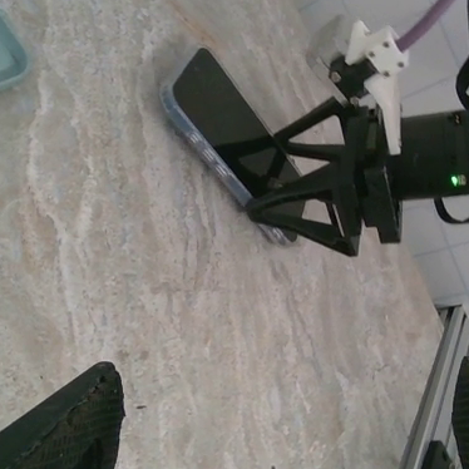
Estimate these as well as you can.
<question>Which way must you shift to be aligned with the phone at (206, 107): left or right?
Options: left | right</question>
<answer>left</answer>
<question>tcp to the phone at (206, 107) along the approach axis, how far
Options: 53.3 cm | 12.7 cm | 6.2 cm | 26.0 cm</question>
<answer>26.0 cm</answer>
